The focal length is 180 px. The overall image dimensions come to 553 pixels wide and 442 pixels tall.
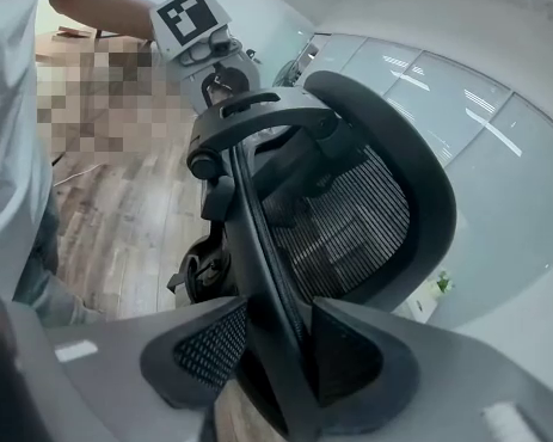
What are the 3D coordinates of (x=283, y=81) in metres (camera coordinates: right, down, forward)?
(0.117, -2.527, 2.780)

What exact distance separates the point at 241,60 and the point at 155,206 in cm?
120.2

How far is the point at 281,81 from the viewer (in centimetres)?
280.5

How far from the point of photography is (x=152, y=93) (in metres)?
1.914

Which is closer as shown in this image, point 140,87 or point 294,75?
point 140,87

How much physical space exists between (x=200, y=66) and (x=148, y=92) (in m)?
2.875

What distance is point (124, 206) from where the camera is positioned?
977mm

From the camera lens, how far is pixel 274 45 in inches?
116.13

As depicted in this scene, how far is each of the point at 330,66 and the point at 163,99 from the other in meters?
2.568

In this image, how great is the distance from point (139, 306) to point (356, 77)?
307.2 cm

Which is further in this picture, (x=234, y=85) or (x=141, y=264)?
(x=141, y=264)

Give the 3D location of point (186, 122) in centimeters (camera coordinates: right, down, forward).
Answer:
(-111.2, -120.3, 193.2)

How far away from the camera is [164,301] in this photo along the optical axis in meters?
0.825

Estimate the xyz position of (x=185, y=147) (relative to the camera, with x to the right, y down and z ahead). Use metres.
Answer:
(-0.922, -0.735, 1.645)

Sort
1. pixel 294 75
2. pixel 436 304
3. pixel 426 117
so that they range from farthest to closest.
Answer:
1. pixel 294 75
2. pixel 426 117
3. pixel 436 304

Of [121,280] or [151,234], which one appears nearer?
[121,280]

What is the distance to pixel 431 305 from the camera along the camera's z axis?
863 mm

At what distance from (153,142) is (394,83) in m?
2.530

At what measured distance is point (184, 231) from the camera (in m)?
1.137

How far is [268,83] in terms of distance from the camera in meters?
3.560

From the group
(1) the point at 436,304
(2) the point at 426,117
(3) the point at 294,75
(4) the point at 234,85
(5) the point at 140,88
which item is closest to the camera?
(4) the point at 234,85

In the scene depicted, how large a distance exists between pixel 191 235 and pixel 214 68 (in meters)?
1.107

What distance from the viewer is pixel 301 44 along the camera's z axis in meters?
3.004
